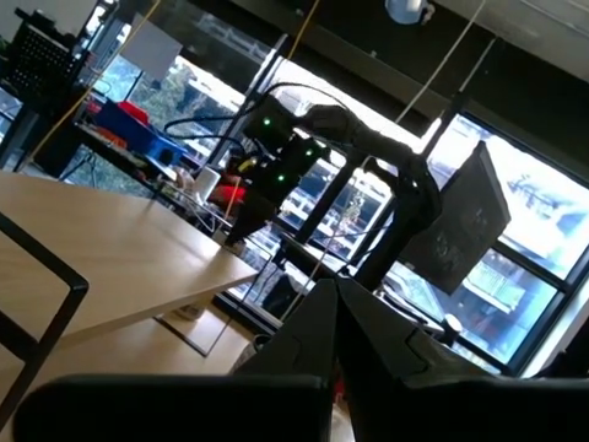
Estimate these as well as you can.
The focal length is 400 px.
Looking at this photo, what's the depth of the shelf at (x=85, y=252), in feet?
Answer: 1.0
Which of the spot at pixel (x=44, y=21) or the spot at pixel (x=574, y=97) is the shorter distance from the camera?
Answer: spot at pixel (x=44, y=21)
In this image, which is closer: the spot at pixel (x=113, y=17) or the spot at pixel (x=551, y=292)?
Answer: spot at pixel (x=113, y=17)
